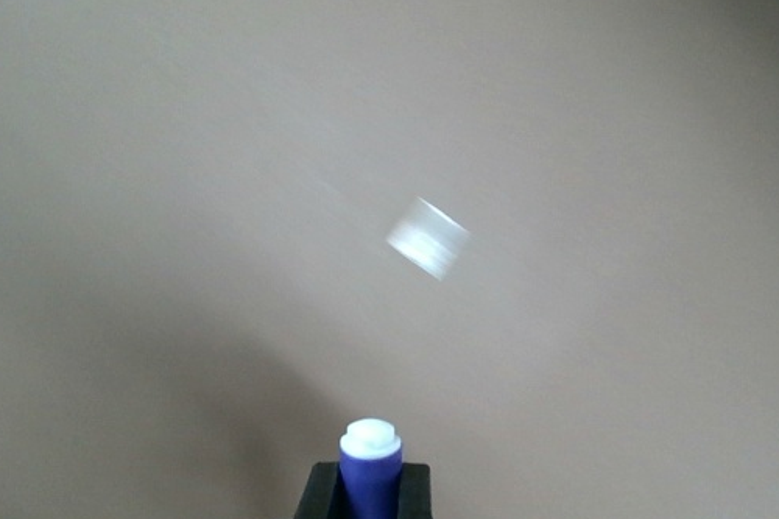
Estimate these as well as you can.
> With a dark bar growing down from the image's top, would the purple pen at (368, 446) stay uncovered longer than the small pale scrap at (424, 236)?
yes
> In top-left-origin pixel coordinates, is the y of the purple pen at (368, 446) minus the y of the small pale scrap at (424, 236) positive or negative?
positive
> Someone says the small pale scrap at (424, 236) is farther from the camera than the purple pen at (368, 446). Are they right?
yes
